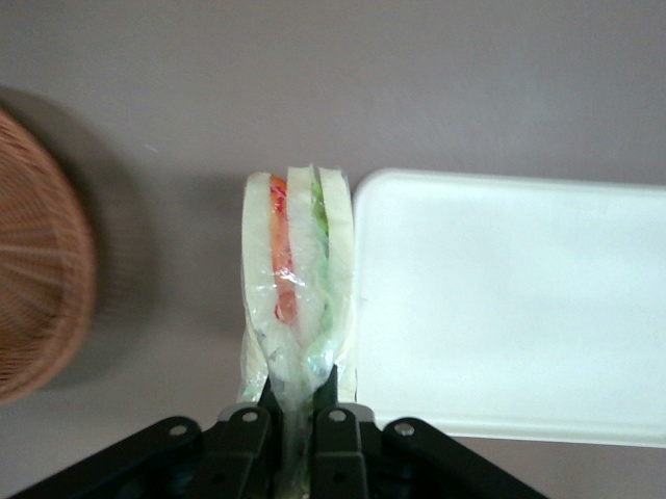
Query: Please tell me the depth of the sandwich at pixel x=297, y=280 as seen from the camera.
A. 14.0 cm B. 27.6 cm
Result: A
Query: Please tell me the depth of the spot at pixel x=642, y=37 as seen from the camera.
A. 199.9 cm B. 60.2 cm C. 33.0 cm D. 109.7 cm
Result: C
Query: Please tell me the depth of the spot at pixel x=589, y=461 as seen from the camera.
A. 28.9 cm B. 43.7 cm
Result: B
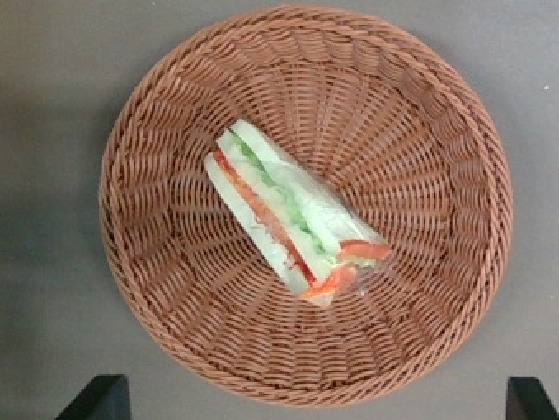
Query: Please tell me the depth of the spot at pixel x=421, y=56 as seen from the camera.
A. 77.3 cm B. 22.9 cm C. 42.0 cm
Result: C
Query: Please tell me the depth of the basket at pixel x=169, y=272 as seen from the camera.
A. 19.3 cm B. 83.9 cm C. 31.5 cm D. 51.4 cm
Result: D
Query: Please tell me the depth of the spot at pixel x=299, y=76 as seen from the camera.
A. 27.3 cm B. 47.7 cm C. 83.3 cm
Result: B
